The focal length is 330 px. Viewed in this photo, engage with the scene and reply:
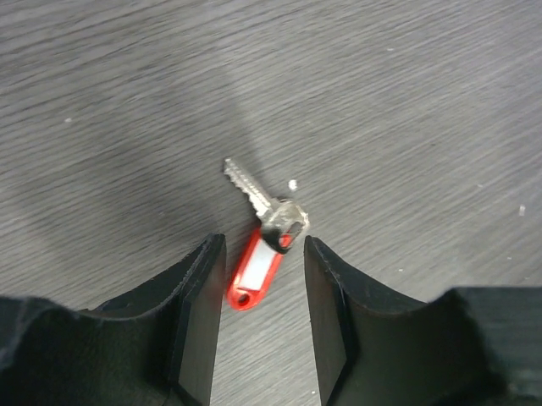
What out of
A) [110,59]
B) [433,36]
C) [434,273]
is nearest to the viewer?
[110,59]

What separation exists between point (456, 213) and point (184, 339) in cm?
19.1

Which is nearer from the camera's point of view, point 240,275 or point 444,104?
point 240,275

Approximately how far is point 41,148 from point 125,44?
0.048 m

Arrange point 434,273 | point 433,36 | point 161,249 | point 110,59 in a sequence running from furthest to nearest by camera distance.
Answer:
1. point 434,273
2. point 433,36
3. point 161,249
4. point 110,59

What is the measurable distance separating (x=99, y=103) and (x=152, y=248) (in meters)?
0.060

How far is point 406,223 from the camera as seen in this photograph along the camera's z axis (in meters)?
0.193

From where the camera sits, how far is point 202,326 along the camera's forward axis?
0.312ft

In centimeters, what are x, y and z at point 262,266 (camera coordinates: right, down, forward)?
(-0.5, 3.0, 15.9)

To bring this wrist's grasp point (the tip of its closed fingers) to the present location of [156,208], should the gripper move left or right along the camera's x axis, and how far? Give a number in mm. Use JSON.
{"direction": "left", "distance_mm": 44}

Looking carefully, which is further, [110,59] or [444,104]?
[444,104]

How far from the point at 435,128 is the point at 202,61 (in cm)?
13.0

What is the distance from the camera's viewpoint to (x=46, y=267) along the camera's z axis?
12.7 centimetres

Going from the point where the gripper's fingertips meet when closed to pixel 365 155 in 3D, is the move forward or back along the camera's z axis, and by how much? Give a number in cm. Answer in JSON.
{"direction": "forward", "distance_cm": 2.0}

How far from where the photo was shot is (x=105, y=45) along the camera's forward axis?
0.380 feet

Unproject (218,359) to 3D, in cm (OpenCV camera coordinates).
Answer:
(-2.7, 7.9, 16.8)

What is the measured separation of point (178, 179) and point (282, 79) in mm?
62

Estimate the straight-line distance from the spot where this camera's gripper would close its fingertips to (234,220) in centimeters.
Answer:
1.8

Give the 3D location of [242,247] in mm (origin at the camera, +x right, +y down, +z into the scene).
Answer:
(-14, 20, 157)

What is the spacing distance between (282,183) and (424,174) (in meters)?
0.089

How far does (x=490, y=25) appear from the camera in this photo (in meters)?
0.178

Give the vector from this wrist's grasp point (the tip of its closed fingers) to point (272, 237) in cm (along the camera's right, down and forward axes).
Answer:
(0.4, -0.3, 0.6)

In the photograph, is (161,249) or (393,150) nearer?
(161,249)

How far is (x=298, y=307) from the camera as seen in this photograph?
179mm

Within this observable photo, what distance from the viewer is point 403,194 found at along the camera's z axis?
18.6cm

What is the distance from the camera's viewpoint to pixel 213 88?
0.133 metres

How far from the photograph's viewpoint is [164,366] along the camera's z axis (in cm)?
6.2
